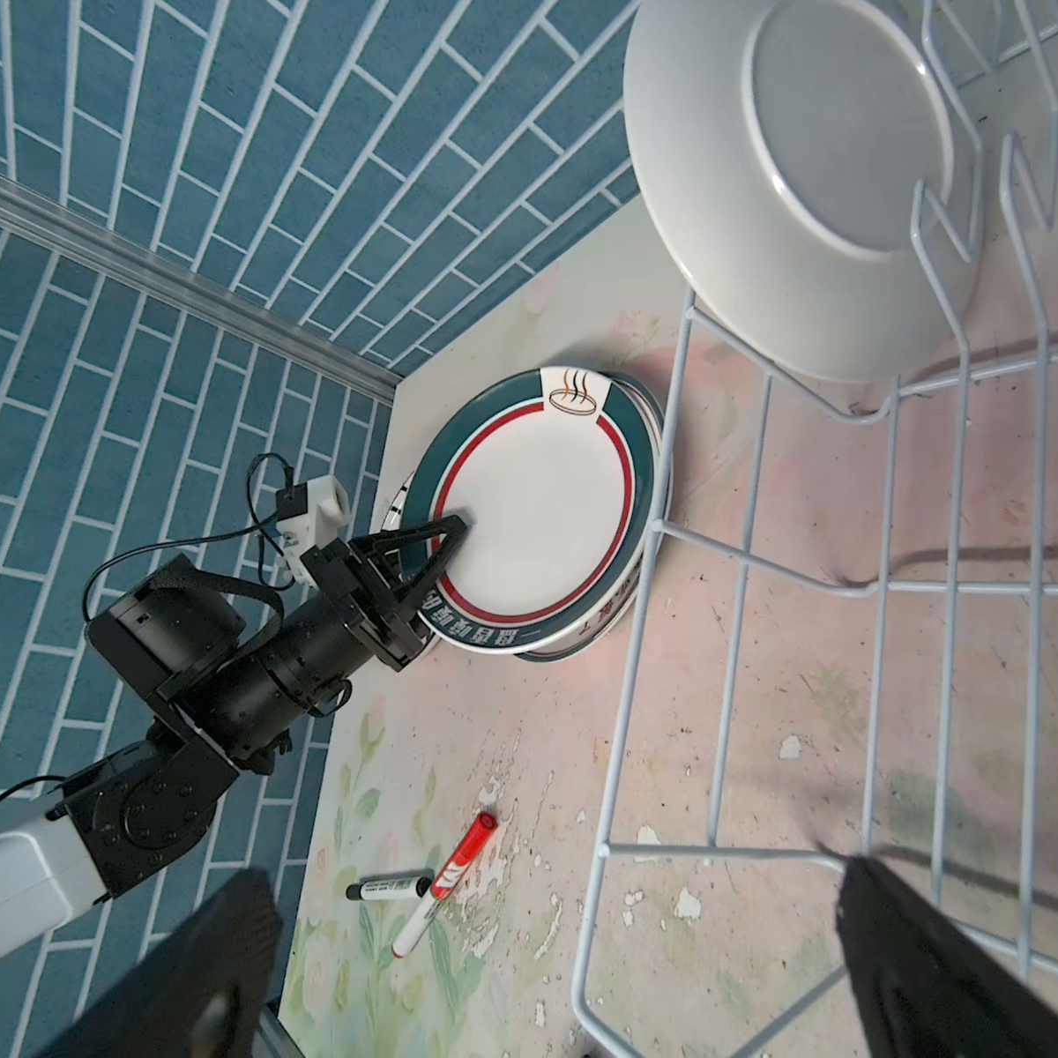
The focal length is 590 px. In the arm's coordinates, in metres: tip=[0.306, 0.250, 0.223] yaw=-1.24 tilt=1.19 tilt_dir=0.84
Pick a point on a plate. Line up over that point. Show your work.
Plate: pixel (784, 104)
Spot straight below the gripper: (990, 885)
Offset right in the picture ≈ 0.046 m (measured in the arm's xy plane; from this camera angle, the point appears left of the landing spot)
Offset up in the picture ≈ 0.241 m
Picture right, in the arm's axes = (cos(yaw), sin(yaw)) = (cos(-1.24), sin(-1.24)) = (0.325, -0.946)
Picture up, in the arm's axes = (-sin(yaw), cos(yaw)) = (0.946, 0.325)
Move = offset right × picture right + offset up × picture up = 0.046 × (0.325, -0.946) + 0.241 × (0.946, 0.325) = (0.243, 0.035) m
New position = tip + move = (0.306, 0.250) + (0.243, 0.035) = (0.549, 0.285) m
Distance to move = √(0.243² + 0.035²) = 0.246 m
Lined up before the move (within 0.02 m)? 0.246 ≥ 0.02, so no
